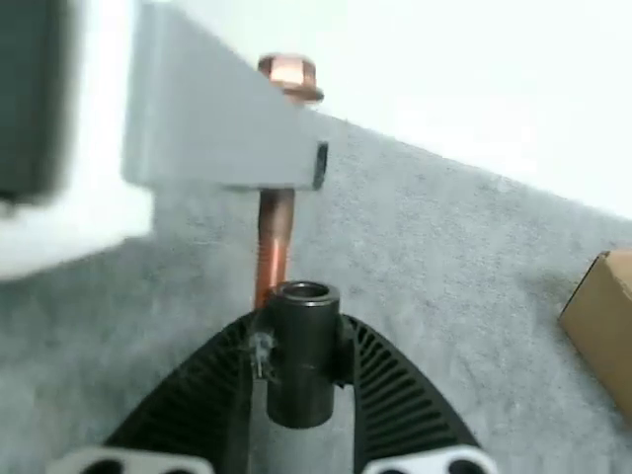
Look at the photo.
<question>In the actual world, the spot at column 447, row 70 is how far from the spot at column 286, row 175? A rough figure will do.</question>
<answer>The direct distance between the spot at column 447, row 70 and the spot at column 286, row 175 works out to 13 in.</answer>
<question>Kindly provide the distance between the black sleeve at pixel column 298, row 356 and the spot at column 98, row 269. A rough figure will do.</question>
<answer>As the crow flies, the black sleeve at pixel column 298, row 356 to the spot at column 98, row 269 is 6 in.</answer>
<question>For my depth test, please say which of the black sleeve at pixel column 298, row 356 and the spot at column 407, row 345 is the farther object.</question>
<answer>Checking the black sleeve at pixel column 298, row 356 against the spot at column 407, row 345, the farther from the camera turns out to be the spot at column 407, row 345.</answer>
